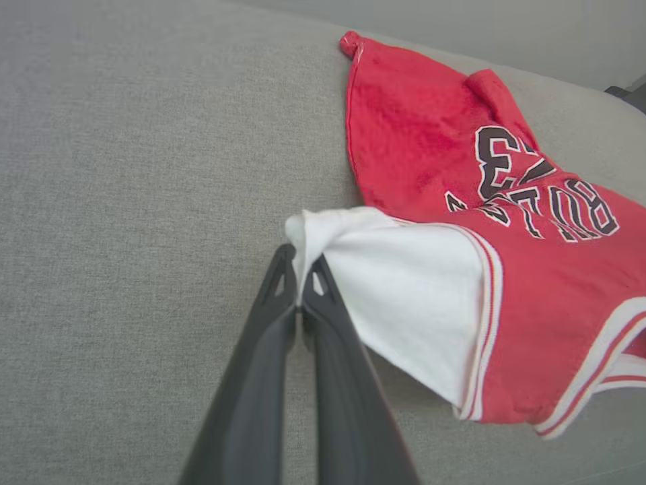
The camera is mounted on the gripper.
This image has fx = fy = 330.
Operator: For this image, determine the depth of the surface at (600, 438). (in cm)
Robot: Somewhere near 30 cm.
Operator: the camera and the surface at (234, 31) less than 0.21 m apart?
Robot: No
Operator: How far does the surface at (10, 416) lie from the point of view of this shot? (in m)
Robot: Roughly 0.16 m from the viewpoint.
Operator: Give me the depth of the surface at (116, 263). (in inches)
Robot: The camera is 8 in from the surface at (116, 263).
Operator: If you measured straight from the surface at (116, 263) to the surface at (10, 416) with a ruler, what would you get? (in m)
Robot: The distance is about 0.10 m.
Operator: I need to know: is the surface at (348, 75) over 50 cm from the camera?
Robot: No
